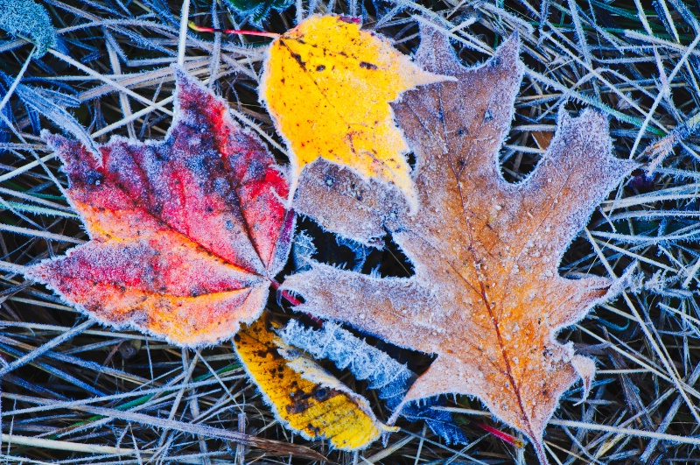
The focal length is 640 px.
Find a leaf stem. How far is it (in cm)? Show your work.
Pixel: (501, 435)
Opposite edges: (475, 423), (524, 446)
Apparent span = sqrt((524 - 475)**2 + (446 - 423)**2) = 54 px
True span ~ 1.7 cm
Depth = focal length * true span / apparent span = 640 * 1.7 / 54 = 20.1 cm
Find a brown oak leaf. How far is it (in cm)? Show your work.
Pixel: (472, 242)
Opposite edges: (441, 35), (542, 462)
Apparent span = sqrt((542 - 441)**2 + (462 - 35)**2) = 439 px
True span ~ 12.6 cm
Depth = focal length * true span / apparent span = 640 * 12.6 / 439 = 18.4 cm
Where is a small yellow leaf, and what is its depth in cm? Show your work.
Pixel: (340, 98)
Opposite edges: (290, 30), (416, 208)
Apparent span = sqrt((416 - 290)**2 + (208 - 30)**2) = 218 px
True span ~ 5.8 cm
Depth = focal length * true span / apparent span = 640 * 5.8 / 218 = 17.0 cm
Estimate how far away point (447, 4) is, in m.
0.210
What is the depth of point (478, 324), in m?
0.182
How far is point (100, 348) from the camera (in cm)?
21.3
